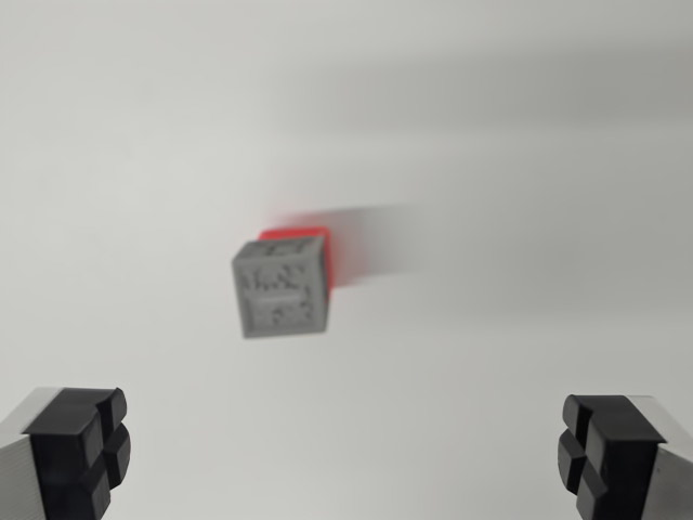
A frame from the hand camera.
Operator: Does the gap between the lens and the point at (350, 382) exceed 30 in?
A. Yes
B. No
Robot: B. No
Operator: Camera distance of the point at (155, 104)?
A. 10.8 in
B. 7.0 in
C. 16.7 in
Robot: C. 16.7 in
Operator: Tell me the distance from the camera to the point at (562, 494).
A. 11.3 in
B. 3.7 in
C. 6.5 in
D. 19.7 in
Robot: D. 19.7 in
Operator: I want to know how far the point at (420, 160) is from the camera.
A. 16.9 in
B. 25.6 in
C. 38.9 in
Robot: A. 16.9 in
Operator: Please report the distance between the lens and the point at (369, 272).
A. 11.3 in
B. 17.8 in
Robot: B. 17.8 in
